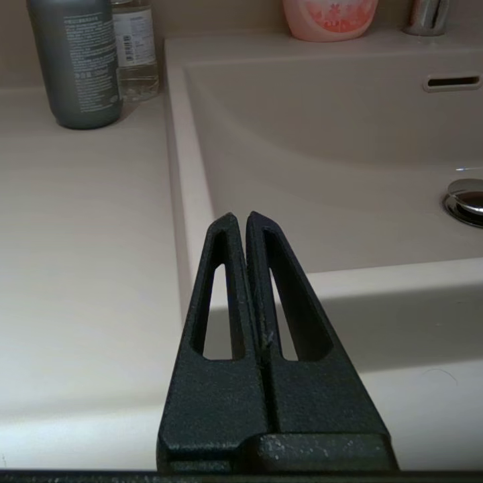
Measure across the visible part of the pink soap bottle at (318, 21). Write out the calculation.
Real span: about 9.4 cm
Edges: (288, 21), (371, 21)
Apparent span = 371 - 288 = 83 px
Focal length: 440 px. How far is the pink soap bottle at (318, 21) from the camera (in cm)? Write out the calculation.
Distance = focal length * real span / apparent span = 440 * 9.4 / 83 = 49.8 cm
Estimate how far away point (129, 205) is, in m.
0.33
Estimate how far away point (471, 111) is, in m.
0.47
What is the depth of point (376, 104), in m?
0.46
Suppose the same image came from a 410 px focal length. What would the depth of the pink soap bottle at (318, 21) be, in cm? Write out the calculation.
Distance = focal length * real span / apparent span = 410 * 9.4 / 83 = 46.4 cm
